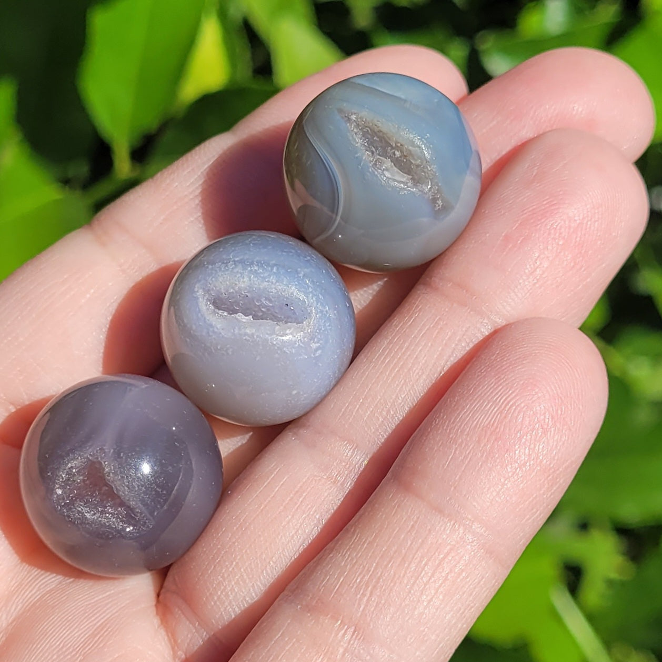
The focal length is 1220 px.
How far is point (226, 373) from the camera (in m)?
0.13
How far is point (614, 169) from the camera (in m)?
0.14
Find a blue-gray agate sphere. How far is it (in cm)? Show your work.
Location: (121, 474)
Edge pixels: (30, 515), (212, 432)
Size in pixels = √((212 - 30)² + (515 - 432)²) = 200 px
Actual size ≈ 2.1 cm
Distance from the camera = focal length · actual size / size in pixels = 1220 · 2.1 / 200 = 12.8 cm
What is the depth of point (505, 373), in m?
0.13
